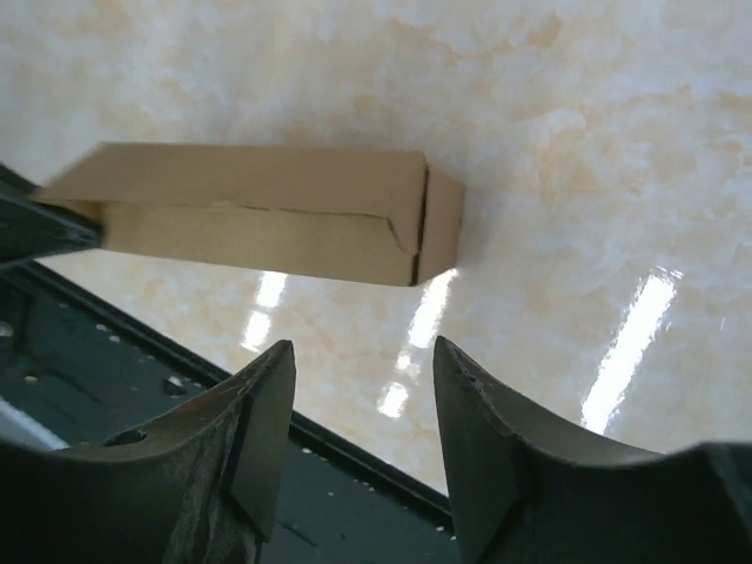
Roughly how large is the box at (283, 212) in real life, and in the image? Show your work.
Real span ~ 21.3 cm
Opposite edges: (37, 200), (460, 221)
Apparent span = sqrt((460 - 37)**2 + (221 - 200)**2) = 424 px
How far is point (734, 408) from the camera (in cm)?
23.8
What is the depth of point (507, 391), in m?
0.100
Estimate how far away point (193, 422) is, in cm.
8.2
